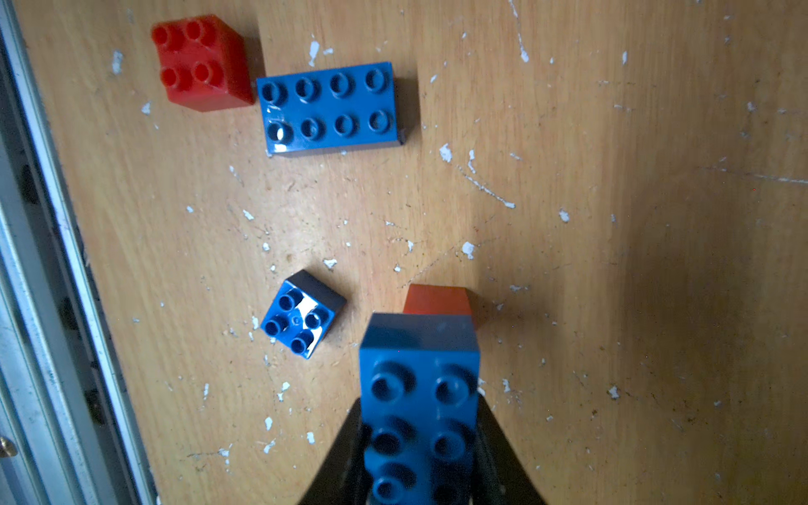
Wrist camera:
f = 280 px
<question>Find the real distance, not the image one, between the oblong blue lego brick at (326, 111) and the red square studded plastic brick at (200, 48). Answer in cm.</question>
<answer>6.5</answer>
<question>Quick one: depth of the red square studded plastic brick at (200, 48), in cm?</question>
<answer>13.2</answer>
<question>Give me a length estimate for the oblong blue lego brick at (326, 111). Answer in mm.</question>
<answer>64</answer>
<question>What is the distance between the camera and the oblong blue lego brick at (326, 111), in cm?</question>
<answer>13.1</answer>
